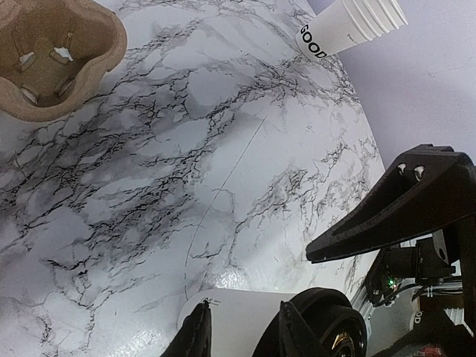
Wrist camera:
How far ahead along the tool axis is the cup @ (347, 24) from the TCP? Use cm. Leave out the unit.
30.4
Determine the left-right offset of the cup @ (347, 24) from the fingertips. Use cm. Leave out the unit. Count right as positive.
+15.2
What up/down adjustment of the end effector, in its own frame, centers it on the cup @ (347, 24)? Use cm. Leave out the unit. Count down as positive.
-17.7
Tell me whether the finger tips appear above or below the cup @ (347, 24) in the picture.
below
